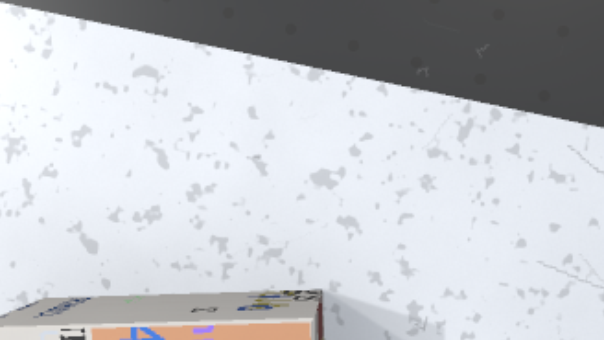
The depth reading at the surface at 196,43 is 207 mm.
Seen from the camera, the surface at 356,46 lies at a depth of 205 mm.
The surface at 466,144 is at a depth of 201 mm.
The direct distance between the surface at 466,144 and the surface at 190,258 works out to 85 mm.
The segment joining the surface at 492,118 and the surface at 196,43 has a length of 86 mm.
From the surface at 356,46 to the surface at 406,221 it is 51 mm.
